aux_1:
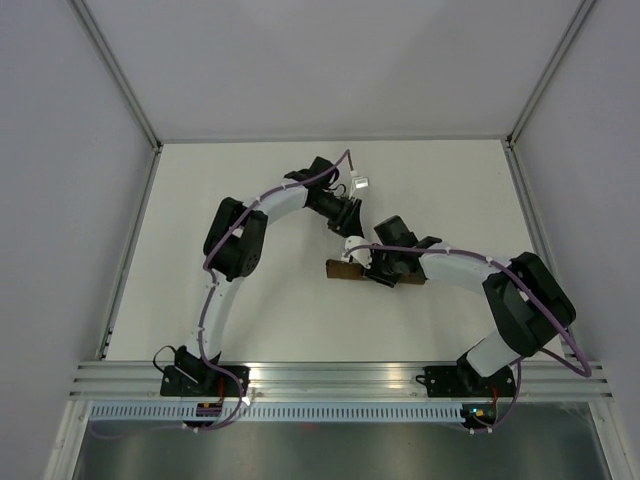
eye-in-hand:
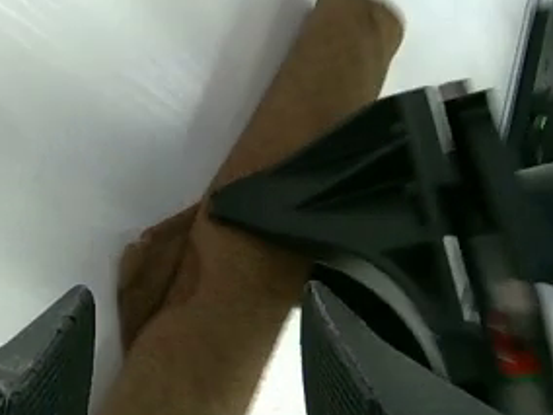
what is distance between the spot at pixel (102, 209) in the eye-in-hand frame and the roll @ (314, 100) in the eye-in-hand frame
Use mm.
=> 102
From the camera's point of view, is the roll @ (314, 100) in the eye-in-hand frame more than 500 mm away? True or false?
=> False
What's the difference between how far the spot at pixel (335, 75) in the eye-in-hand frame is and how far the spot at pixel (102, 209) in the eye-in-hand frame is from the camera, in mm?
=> 62
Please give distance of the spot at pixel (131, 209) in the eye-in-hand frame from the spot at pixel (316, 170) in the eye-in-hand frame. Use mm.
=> 65
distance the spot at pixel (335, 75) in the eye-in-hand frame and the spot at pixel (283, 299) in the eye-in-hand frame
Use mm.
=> 97
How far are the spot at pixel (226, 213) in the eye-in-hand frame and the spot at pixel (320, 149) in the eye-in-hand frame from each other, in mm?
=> 39
